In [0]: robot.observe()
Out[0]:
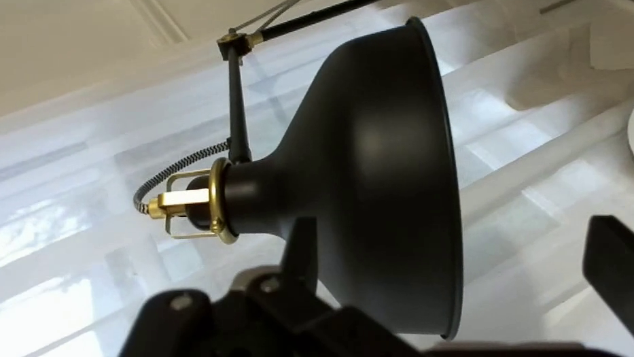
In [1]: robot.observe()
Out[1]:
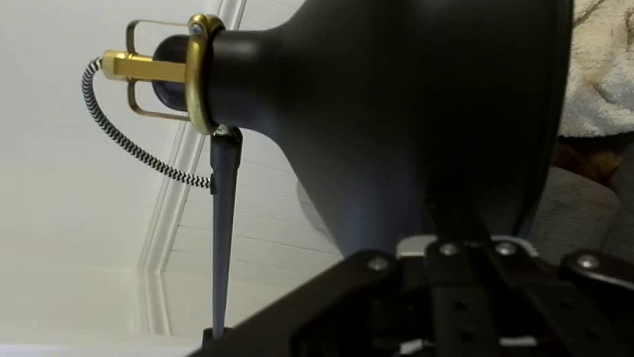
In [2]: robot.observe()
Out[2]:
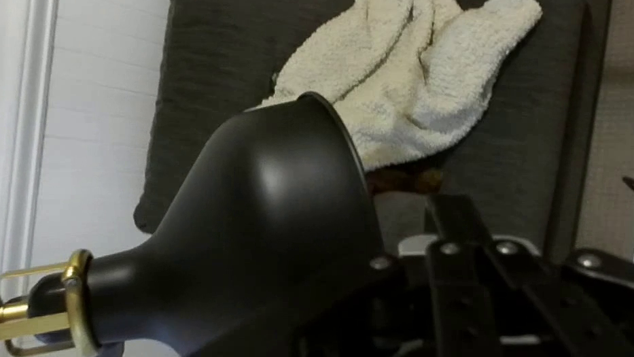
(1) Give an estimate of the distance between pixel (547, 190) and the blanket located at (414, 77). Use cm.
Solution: 43.2 cm
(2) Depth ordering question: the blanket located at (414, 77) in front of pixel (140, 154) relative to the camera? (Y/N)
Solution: Y
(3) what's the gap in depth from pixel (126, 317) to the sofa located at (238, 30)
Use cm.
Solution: 116.6 cm
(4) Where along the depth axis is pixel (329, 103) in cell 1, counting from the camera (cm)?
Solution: 18.6 cm
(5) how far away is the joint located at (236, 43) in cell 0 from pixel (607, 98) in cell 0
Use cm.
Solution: 68.7 cm
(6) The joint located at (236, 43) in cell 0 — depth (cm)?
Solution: 87.7 cm
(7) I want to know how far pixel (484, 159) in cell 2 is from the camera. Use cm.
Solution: 118.4 cm
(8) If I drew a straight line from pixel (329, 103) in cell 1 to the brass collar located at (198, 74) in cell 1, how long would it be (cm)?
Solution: 6.5 cm
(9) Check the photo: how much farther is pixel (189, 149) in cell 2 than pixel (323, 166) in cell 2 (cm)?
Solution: 122.0 cm
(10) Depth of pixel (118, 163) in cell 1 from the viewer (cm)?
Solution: 152.3 cm
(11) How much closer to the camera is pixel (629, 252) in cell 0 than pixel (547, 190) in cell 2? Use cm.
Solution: 101.0 cm
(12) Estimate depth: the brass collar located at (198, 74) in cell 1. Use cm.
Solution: 21.5 cm
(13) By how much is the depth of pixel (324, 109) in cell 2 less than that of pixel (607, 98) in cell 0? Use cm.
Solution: 62.9 cm
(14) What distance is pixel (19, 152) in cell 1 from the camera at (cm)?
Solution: 143.0 cm
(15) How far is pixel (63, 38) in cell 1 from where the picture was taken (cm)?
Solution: 138.2 cm
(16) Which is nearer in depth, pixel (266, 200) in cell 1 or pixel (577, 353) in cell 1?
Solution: pixel (577, 353) in cell 1
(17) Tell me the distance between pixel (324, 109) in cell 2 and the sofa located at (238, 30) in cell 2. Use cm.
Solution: 123.5 cm
